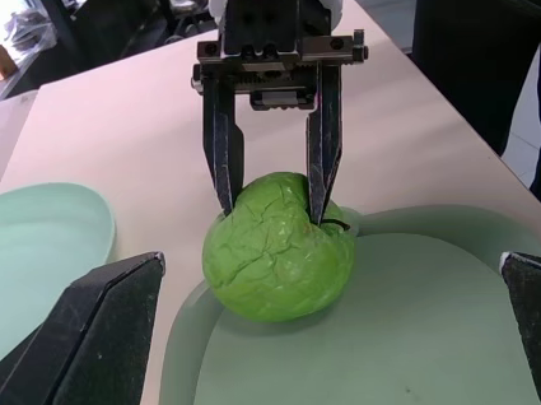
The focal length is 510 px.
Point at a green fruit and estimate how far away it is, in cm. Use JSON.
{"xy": [274, 268], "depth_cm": 23.0}
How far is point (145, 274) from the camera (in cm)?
9.4
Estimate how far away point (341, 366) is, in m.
0.242
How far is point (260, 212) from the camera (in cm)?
23.6
